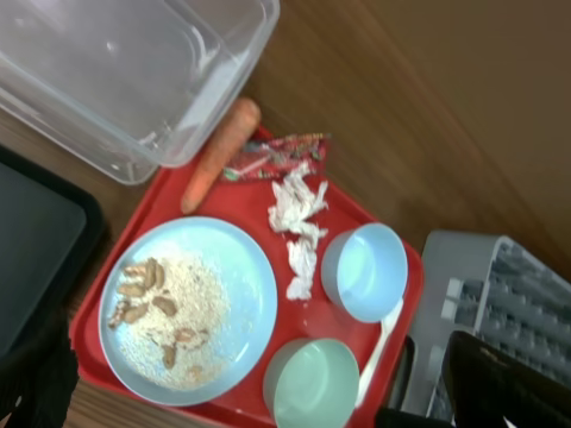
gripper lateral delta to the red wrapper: Right 0.9 cm.
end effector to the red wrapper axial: 34.2 cm.
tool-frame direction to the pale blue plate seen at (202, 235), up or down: Down.
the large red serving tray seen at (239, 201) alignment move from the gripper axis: Left 2.3 cm; down 10.2 cm.
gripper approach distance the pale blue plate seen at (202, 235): 27.5 cm.
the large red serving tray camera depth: 42.7 cm.
